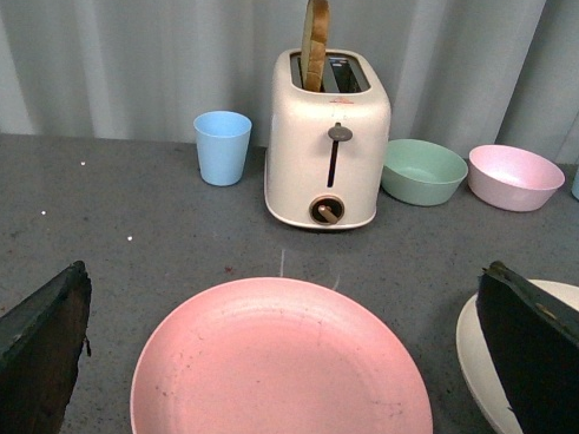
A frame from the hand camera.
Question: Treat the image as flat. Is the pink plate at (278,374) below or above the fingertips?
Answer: below

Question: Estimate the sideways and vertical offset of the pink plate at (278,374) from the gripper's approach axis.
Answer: right by 25 mm / down by 277 mm

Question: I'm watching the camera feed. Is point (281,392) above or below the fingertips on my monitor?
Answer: below

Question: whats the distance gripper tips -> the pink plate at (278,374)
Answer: roughly 336 mm

